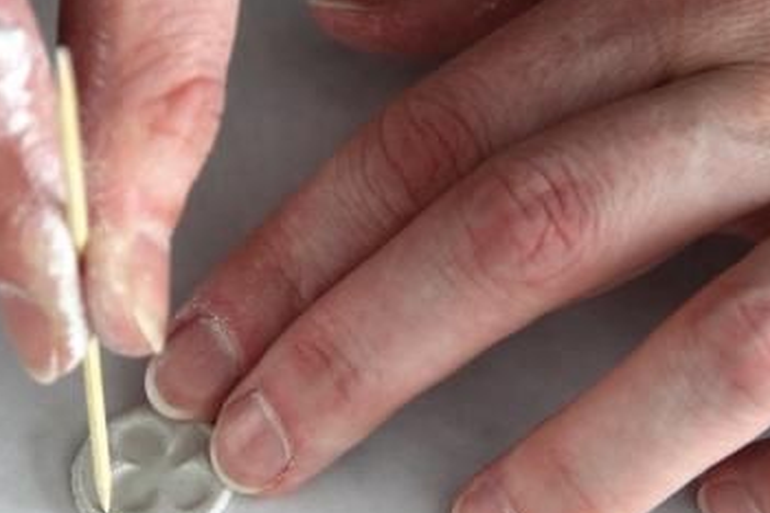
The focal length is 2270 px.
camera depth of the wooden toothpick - 0.273 metres.
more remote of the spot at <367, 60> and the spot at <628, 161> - The spot at <367, 60>.
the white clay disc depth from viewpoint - 0.321 metres.
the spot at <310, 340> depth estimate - 0.309 metres.
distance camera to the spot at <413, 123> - 0.321 metres.
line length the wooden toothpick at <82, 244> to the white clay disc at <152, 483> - 0.058 metres.
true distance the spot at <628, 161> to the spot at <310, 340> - 0.049 metres.
